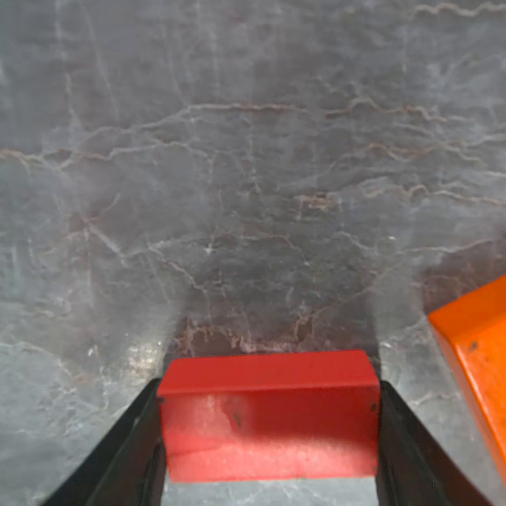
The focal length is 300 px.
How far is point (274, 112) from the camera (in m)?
0.080
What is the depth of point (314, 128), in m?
0.080
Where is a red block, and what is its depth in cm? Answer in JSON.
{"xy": [263, 417], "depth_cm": 8.3}
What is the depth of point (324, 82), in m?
0.078
